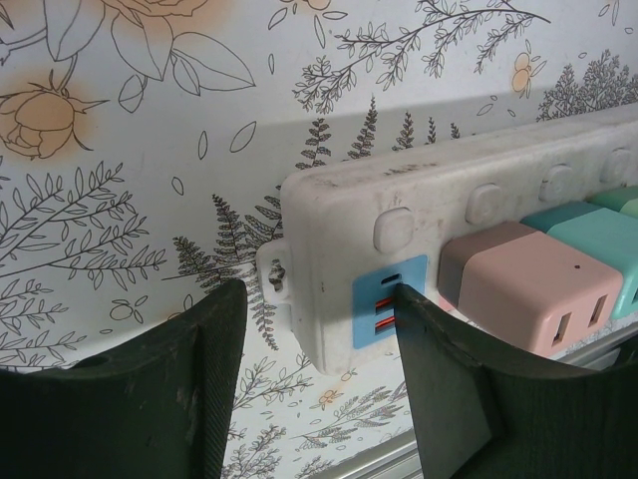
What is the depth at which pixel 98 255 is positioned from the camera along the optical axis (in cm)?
12.4

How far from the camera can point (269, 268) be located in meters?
0.153

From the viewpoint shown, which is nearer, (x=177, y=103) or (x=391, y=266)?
(x=177, y=103)

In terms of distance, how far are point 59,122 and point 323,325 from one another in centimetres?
10.2

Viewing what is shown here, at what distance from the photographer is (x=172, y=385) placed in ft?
0.256

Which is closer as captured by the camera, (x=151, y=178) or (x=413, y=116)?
(x=151, y=178)

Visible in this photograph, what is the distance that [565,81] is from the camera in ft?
0.615

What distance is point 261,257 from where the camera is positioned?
0.491 ft

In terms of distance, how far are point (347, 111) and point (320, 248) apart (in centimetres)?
5.3

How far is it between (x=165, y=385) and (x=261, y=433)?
138 mm

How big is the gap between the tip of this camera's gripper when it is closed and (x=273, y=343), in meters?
0.041

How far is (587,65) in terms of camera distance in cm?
19.0

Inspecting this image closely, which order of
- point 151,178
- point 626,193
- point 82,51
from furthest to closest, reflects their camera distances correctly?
point 626,193 > point 151,178 > point 82,51

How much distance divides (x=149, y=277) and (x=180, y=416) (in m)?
0.065

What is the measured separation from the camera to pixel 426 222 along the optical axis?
14.0cm

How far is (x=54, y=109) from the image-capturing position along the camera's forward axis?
0.103m

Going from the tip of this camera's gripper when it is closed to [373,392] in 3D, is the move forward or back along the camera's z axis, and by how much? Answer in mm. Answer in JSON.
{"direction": "forward", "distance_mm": 74}

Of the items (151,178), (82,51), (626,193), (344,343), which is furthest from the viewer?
(626,193)

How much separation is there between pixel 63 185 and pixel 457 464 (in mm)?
123

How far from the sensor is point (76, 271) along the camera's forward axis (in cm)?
12.3

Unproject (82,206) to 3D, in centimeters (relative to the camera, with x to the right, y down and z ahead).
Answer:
(-7.0, -1.0, 11.6)

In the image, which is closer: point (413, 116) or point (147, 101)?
point (147, 101)

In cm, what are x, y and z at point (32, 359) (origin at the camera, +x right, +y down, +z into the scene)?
(-9.4, 4.0, 12.8)

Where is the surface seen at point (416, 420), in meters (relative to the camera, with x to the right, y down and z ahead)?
(0.029, 0.052, 0.111)

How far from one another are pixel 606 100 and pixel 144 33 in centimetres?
22.8

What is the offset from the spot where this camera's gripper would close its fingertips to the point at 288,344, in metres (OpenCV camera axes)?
(-0.013, 0.029, 0.028)

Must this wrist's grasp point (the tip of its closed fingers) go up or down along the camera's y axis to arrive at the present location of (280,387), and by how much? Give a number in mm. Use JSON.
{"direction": "down", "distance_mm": 52}
